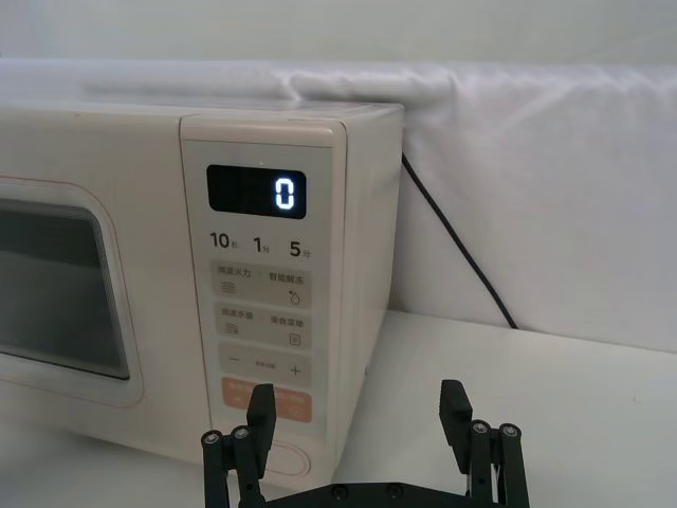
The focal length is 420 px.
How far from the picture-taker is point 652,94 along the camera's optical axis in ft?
1.247

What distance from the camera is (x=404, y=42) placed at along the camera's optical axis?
0.533 metres

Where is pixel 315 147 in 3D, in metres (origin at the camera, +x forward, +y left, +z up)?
(0.191, 0.010, 0.050)

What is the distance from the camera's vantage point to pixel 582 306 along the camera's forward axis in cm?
47.8

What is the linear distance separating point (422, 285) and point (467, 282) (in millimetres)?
54

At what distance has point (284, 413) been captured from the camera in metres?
0.254

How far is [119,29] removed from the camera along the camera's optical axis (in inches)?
24.19

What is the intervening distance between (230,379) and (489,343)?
1.092ft

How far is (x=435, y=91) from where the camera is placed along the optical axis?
1.408 feet

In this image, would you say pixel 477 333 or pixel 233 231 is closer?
pixel 233 231

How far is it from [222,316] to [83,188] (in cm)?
10.6

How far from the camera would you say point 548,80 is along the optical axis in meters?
0.402

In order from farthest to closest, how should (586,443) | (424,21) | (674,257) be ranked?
(424,21) > (674,257) > (586,443)

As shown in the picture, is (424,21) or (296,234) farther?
(424,21)

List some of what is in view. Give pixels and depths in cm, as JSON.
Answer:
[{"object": "button", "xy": [284, 457], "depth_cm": 26.8}]

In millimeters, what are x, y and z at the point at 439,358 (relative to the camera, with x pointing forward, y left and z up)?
(454, -111, -111)

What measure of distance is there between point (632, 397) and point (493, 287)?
0.173 meters

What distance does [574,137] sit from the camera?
1.348 ft
